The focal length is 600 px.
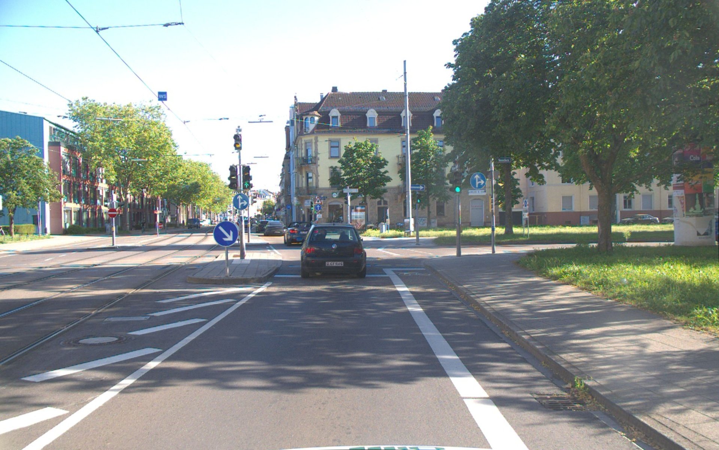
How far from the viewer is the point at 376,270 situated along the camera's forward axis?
17.7 m

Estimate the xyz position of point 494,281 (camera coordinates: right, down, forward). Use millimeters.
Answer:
(2900, 1274, 13529)

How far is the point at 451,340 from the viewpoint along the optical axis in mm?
7852

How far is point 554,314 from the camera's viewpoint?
9.01 m

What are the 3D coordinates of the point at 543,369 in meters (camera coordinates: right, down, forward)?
(1.88, 1.49, 6.39)

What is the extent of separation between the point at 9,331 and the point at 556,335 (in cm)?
738

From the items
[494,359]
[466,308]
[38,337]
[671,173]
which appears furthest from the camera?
[671,173]

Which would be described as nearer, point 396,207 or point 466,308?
point 466,308

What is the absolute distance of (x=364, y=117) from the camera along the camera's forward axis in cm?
7525

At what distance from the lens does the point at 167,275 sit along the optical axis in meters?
16.3

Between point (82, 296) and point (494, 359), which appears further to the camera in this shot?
point (82, 296)

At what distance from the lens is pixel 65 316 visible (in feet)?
32.0

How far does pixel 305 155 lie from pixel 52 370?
2734 inches

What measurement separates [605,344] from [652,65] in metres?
4.76

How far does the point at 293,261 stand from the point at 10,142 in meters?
48.2

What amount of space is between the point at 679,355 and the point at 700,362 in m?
0.28

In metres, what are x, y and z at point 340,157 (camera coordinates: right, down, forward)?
(-3.09, -7.43, 74.05)

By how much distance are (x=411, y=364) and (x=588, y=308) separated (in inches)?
161

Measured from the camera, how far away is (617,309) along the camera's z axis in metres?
9.05

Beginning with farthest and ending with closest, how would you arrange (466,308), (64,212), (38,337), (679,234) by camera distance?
(64,212) → (679,234) → (466,308) → (38,337)

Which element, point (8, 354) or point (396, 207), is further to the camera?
point (396, 207)

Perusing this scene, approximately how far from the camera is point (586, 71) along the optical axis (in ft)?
33.5

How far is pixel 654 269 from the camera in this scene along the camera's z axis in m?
13.3
